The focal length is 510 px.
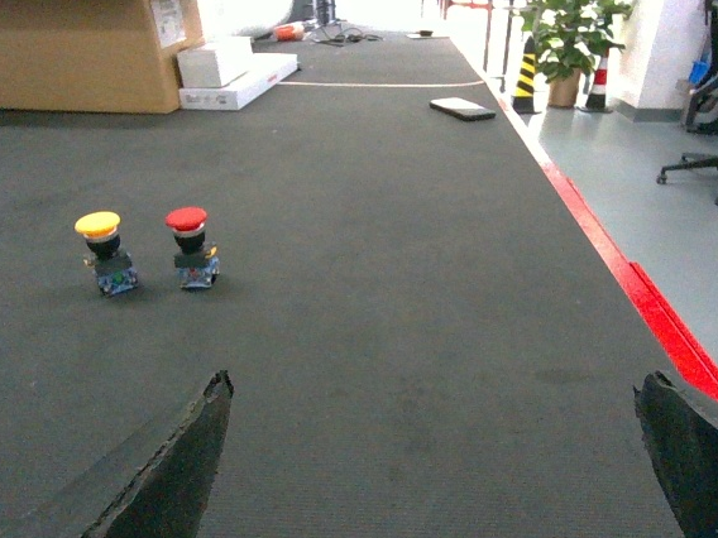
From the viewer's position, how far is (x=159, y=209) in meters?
0.717

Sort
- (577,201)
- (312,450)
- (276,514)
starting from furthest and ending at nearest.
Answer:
(577,201) → (312,450) → (276,514)

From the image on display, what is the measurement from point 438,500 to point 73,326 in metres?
0.362

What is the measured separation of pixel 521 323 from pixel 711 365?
162 millimetres

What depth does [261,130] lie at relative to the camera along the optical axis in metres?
1.038

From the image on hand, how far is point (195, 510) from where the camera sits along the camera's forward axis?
0.288 ft

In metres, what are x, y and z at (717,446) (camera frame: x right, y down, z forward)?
(0.057, 0.028, 0.077)

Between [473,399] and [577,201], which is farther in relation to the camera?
[577,201]

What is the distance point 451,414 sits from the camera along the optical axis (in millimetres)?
373

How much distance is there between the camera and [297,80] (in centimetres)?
149.6

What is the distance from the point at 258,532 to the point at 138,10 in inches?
42.34

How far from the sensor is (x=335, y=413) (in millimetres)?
377

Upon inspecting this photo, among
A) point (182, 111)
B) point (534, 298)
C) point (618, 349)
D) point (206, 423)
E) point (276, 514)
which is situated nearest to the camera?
point (206, 423)

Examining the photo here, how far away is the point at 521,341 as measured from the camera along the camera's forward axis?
0.446 m

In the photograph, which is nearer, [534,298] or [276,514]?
[276,514]

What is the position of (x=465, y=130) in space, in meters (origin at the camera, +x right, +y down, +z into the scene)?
(0.217, -0.281, 1.024)

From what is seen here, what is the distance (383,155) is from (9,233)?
561 mm

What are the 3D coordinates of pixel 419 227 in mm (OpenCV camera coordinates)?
(78, -53, 655)

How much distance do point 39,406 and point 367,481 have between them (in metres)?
0.256

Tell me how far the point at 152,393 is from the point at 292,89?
1.151m

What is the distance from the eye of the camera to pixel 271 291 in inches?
20.57

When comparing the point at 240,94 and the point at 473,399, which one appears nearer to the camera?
the point at 473,399

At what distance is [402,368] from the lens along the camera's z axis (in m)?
0.419
